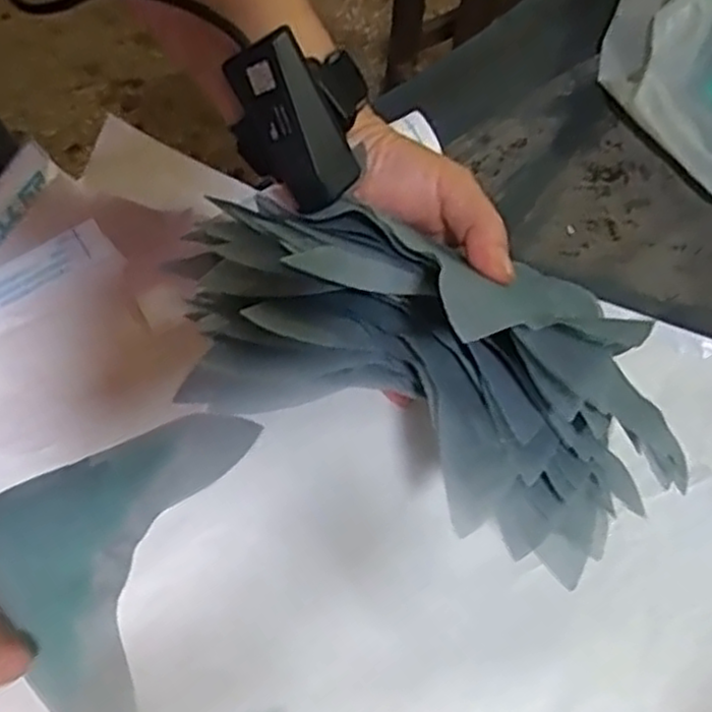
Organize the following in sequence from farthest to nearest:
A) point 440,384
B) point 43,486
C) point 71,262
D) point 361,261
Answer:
1. point 71,262
2. point 43,486
3. point 361,261
4. point 440,384

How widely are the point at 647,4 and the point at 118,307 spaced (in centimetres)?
37.2

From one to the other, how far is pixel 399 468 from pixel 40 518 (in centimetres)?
18.4

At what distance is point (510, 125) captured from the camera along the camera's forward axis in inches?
19.19

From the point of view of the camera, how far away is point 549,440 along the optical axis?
0.927 feet

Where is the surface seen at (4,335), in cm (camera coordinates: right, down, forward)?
(-18.6, -0.9, 39.2)

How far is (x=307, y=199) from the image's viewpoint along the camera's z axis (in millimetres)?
339

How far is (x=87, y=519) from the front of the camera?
14.03 inches

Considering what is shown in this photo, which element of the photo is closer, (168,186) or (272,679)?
(272,679)

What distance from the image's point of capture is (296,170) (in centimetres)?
33.9

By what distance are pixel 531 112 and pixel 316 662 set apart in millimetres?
358

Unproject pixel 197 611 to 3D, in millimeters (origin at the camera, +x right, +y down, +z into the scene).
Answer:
(-80, 130, 355)

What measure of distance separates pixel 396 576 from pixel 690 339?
0.668ft

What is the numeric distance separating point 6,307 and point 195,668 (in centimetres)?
21.5

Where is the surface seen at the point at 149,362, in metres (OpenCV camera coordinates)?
(-0.111, 0.005, 0.396)

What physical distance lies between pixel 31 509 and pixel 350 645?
17.4 centimetres

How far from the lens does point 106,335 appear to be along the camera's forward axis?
15.69 inches

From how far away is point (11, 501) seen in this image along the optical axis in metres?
0.360

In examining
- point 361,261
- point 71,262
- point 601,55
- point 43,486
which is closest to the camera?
point 361,261

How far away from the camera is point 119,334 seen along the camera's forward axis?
0.400 meters

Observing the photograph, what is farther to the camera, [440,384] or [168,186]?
[168,186]

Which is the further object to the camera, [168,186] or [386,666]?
[168,186]

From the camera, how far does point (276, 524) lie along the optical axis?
0.379 metres
